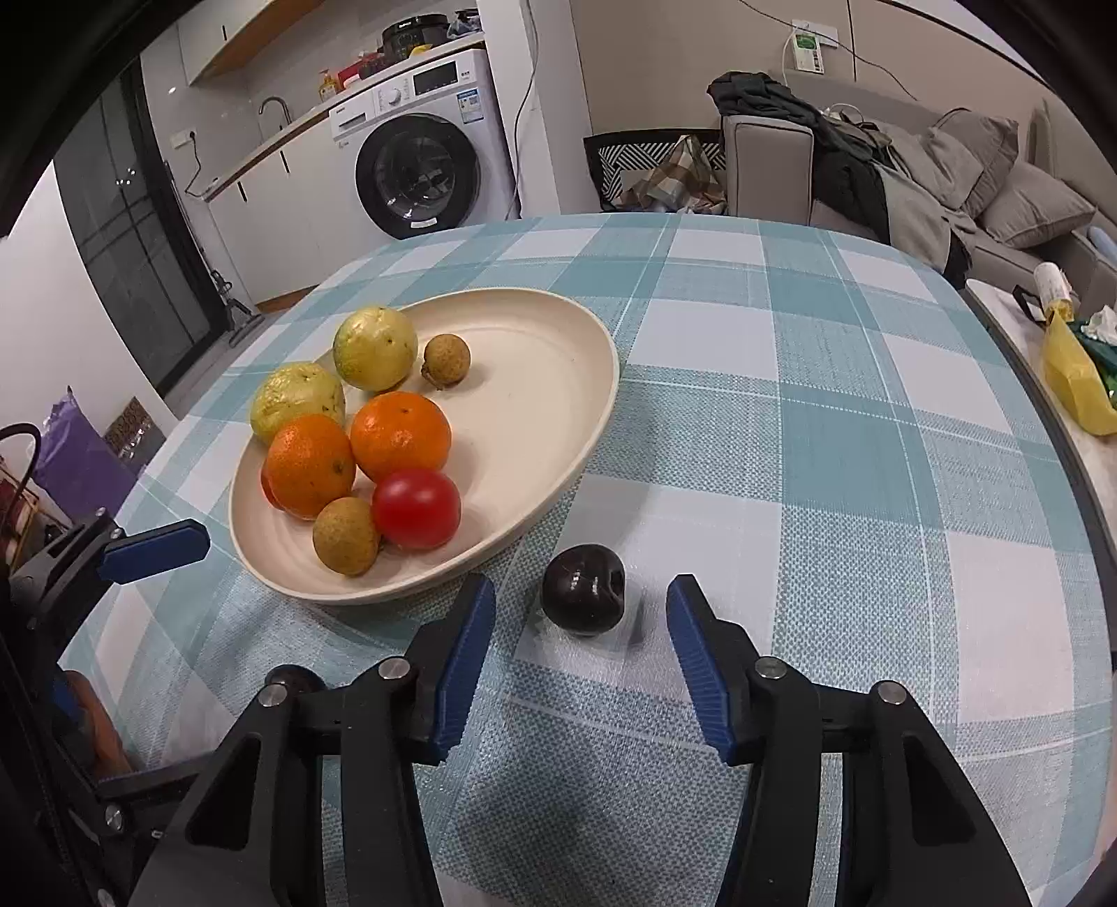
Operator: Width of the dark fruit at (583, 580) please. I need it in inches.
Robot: I'd put it at 0.9 inches.
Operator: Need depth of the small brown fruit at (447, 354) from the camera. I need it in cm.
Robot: The camera is 20.3 centimetres from the small brown fruit at (447, 354).
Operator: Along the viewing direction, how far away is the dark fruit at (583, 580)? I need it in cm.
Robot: The depth is 11.5 centimetres.
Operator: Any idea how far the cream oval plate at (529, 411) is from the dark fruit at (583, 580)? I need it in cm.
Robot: ~10.0 centimetres
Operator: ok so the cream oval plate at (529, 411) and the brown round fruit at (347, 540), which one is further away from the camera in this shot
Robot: I think the cream oval plate.
